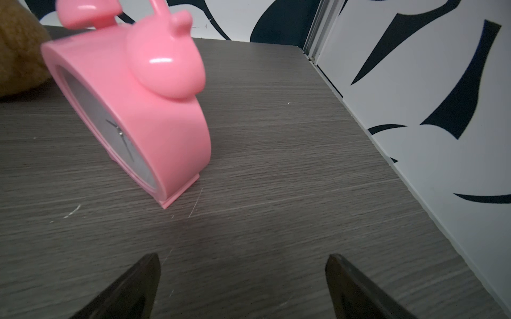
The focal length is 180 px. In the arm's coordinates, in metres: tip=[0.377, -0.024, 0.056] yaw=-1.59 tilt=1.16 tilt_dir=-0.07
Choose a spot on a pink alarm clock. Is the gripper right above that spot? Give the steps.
Pink alarm clock: pixel (128, 72)
Going straight down, the gripper lands at: (241, 277)
Error right in the image ≈ -0.068 m
Error up in the image ≈ 0.065 m
Image right, in the arm's axes = (cos(yaw), sin(yaw)) = (cos(-1.59), sin(-1.59)) = (-0.019, -1.000)
Image up, in the arm's axes = (-sin(yaw), cos(yaw)) = (1.000, -0.019)
Move = error right × image right + error up × image up = -0.068 × (-0.019, -1.000) + 0.065 × (1.000, -0.019) = (0.066, 0.067) m
Target = tip + move = (0.377, -0.024) + (0.066, 0.067) = (0.443, 0.043) m
Distance to move = √(0.066² + 0.067²) = 0.094 m
Lined up (within 0.02 m)? 0.094 ≥ 0.02, so no
